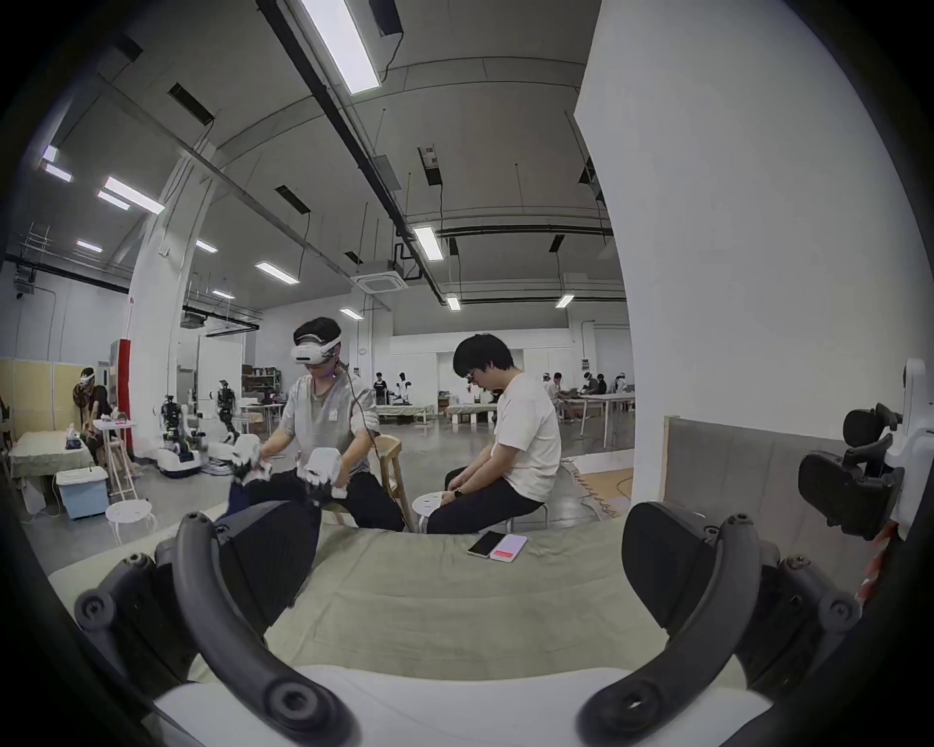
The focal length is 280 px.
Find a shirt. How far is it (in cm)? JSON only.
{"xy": [527, 421], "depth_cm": 102.6}
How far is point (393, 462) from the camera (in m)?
1.442
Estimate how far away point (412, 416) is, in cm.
816.6
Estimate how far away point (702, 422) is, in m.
0.680
